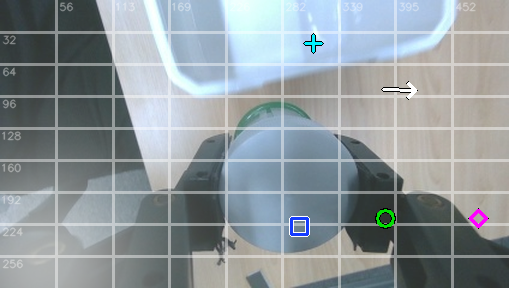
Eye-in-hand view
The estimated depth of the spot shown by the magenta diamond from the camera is 36.1 cm.
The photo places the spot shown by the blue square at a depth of 8.0 cm.
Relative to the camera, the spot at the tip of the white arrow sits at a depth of 30.4 cm.
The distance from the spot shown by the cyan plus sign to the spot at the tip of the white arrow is 13.6 cm.
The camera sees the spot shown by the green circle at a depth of 7.5 cm.
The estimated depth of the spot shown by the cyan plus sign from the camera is 27.6 cm.
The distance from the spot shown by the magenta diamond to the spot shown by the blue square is 41.8 cm.
